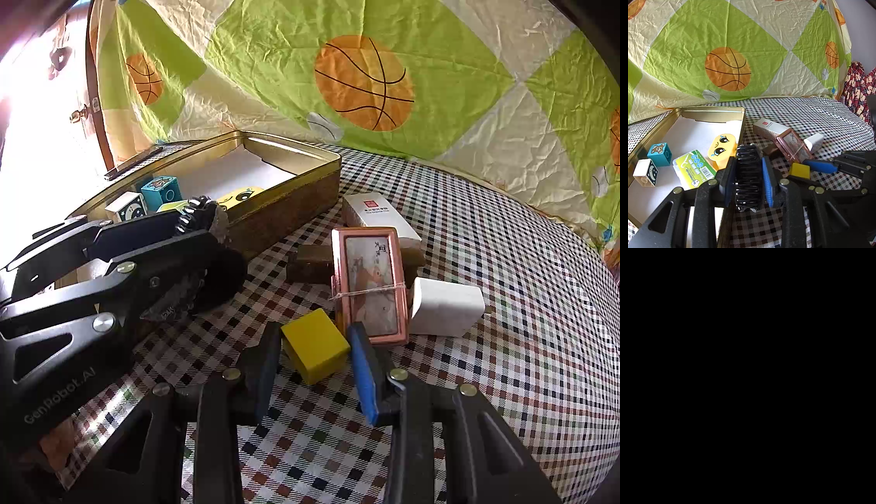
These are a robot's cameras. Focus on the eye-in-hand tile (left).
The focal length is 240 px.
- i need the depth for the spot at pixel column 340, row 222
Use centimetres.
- 22.7cm.
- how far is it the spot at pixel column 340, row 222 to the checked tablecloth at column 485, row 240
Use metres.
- 0.167m.
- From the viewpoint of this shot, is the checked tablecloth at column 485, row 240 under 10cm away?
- No.
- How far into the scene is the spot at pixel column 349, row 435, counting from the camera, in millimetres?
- 100mm.
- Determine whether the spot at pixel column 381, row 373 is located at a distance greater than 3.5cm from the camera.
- Yes.
